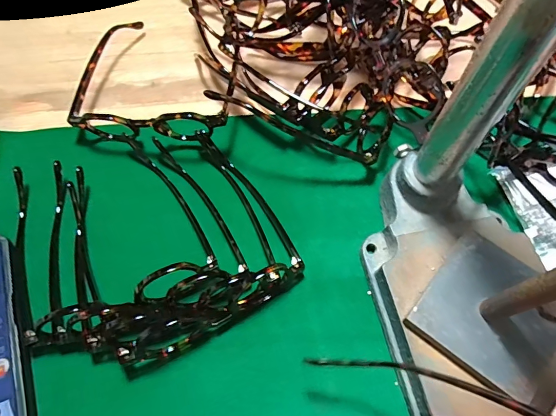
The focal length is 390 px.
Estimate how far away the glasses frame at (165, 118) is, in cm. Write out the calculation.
Endpoints: (69, 110), (227, 110)
Physical size ≈ 14.5 cm
Apparent size = 227 − 69 = 158 px
Depth = focal length × physical size / apparent size = 390 × 14.5 / 158 = 35.8 cm
